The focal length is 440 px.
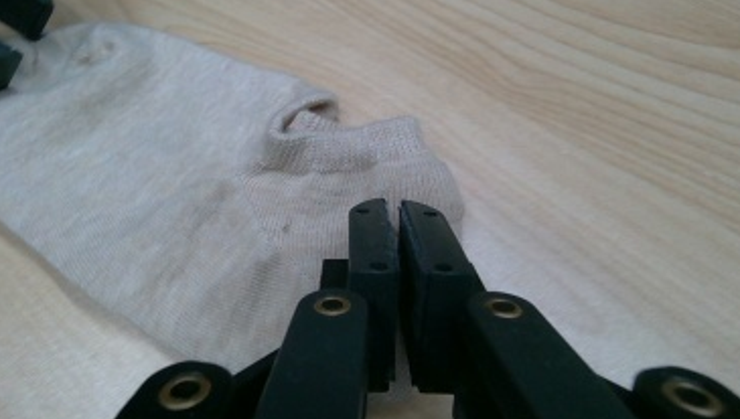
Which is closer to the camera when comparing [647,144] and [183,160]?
[183,160]

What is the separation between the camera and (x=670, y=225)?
12.0 cm

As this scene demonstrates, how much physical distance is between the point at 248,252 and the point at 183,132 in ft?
0.15

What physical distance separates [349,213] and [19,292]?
0.291 ft

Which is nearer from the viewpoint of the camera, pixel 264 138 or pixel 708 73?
pixel 264 138

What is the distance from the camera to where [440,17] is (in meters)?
0.16

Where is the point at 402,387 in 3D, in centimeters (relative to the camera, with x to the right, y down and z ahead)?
(0.7, 3.6, 8.8)

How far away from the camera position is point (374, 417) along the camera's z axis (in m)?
0.09

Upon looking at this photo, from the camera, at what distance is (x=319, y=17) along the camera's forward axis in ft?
0.53

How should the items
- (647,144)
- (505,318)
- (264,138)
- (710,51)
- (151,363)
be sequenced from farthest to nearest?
(710,51) → (647,144) → (264,138) → (151,363) → (505,318)

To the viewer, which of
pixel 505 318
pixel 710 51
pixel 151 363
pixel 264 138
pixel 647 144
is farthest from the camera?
pixel 710 51

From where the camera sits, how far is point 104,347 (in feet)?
0.33

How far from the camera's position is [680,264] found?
0.11 m

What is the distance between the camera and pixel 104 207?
9.9 cm

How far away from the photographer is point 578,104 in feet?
0.46

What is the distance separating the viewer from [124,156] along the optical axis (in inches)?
4.34

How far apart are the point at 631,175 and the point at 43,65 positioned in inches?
7.48

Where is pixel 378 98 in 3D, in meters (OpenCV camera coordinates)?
(0.002, -0.036, 0.142)

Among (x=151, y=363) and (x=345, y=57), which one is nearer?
(x=151, y=363)

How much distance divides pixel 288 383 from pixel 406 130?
0.276 ft

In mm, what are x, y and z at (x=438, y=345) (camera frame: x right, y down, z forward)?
(12, 23, 75)

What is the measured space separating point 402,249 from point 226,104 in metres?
0.07

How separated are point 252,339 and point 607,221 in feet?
0.32
